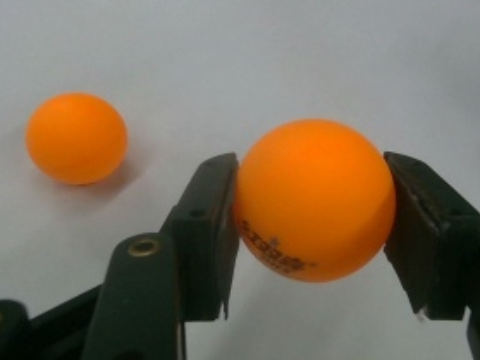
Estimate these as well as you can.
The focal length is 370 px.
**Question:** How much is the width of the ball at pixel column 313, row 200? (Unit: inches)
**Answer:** 1.3 in wide.

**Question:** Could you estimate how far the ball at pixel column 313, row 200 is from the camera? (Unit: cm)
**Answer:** I'd say 6.7 cm.

